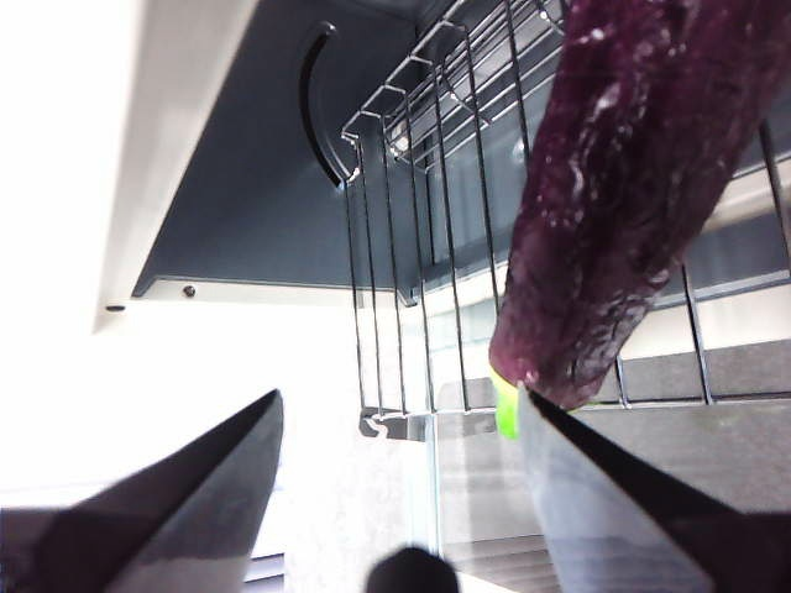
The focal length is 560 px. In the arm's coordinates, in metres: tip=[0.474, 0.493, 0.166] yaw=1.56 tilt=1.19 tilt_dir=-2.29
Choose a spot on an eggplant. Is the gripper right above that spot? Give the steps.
Eggplant: pixel (630, 184)
Where the gripper would land: (744, 424)
Offset right in the image ≈ 0.052 m (as if seen from straight overhead; perspective puts the point's pixel left of the landing spot)
Offset up in the image ≈ 0.041 m
Image right, in the arm's axes = (cos(yaw), sin(yaw)) = (cos(1.56), sin(1.56)) = (0.011, 1.000)
Image up, in the arm's axes = (-sin(yaw), cos(yaw)) = (-1.000, 0.011)
Move = offset right × image right + offset up × image up = 0.052 × (0.011, 1.000) + 0.041 × (-1.000, 0.011) = (-0.040, 0.052) m
Goal = tip + move = (0.474, 0.493) + (-0.040, 0.052) = (0.434, 0.545) m
Distance to move = √((-0.040)² + 0.052²) = 0.066 m
Lined up (within 0.02 m)? 0.066 ≥ 0.02, so no
